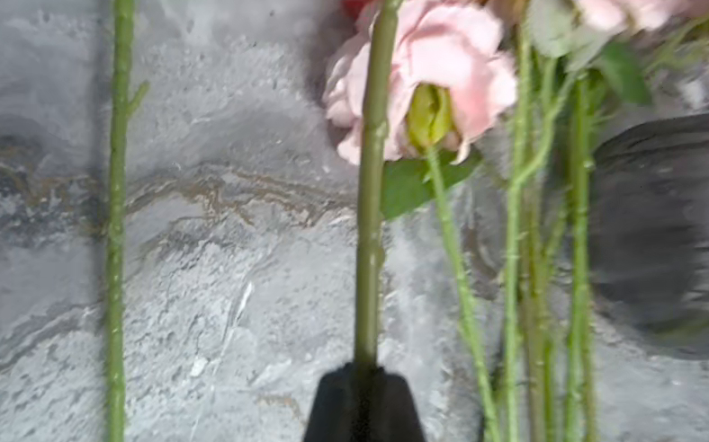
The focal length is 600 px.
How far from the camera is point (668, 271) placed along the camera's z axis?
25.4cm

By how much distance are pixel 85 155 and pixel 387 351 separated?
0.430 feet

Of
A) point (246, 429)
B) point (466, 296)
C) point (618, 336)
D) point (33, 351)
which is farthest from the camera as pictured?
point (618, 336)

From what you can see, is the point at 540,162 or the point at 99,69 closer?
the point at 99,69

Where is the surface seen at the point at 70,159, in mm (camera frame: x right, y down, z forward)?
(-97, -21, 210)

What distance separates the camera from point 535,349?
267 millimetres

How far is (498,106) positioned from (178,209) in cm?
12.5

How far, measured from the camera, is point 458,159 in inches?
9.54

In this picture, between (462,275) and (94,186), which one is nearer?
(94,186)

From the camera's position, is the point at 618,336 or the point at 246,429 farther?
the point at 618,336

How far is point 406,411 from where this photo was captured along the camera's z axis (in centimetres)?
8.8

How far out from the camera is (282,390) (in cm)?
23.1

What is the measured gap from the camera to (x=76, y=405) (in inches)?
8.02

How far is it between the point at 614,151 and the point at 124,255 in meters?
0.22

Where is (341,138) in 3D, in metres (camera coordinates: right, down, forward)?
(-0.005, -0.034, 0.254)

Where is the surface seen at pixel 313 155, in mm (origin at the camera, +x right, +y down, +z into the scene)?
(-16, -27, 247)

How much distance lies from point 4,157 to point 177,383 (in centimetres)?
9.0

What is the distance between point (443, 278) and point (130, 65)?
14.9 cm

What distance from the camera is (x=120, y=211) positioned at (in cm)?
20.3

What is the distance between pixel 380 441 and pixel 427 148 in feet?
0.54

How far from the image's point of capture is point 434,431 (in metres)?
0.25

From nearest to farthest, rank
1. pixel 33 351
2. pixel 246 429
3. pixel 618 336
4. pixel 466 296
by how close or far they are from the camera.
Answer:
pixel 33 351 < pixel 246 429 < pixel 466 296 < pixel 618 336

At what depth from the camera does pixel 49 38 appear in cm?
21.1
